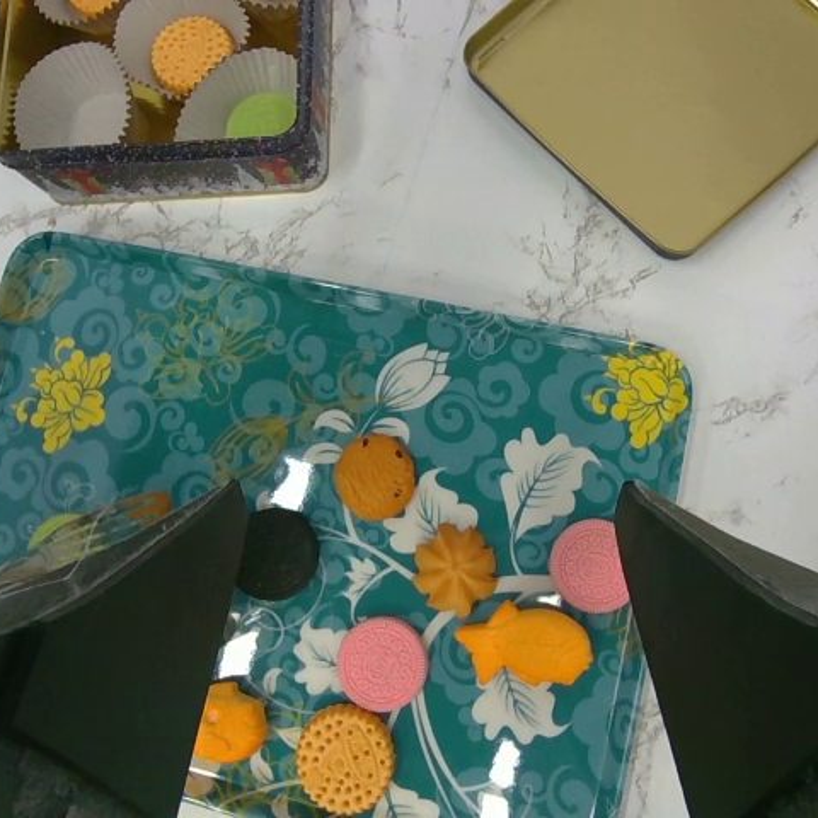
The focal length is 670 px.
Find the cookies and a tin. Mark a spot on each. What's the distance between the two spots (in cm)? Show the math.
Cookies: at (384, 662), depth ≈ 32.2 cm
Tin: at (149, 171), depth ≈ 35.2 cm
Gap across the image ≈ 28.0 cm
Depth gap = 35.2 − 32.2 = 3.0 cm
Total distance = √(gap across the image² + depth gap²) = √(28.0² + 3.0²) = 28.2 cm
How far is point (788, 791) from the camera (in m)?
0.078
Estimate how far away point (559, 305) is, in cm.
35.3
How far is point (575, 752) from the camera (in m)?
0.315
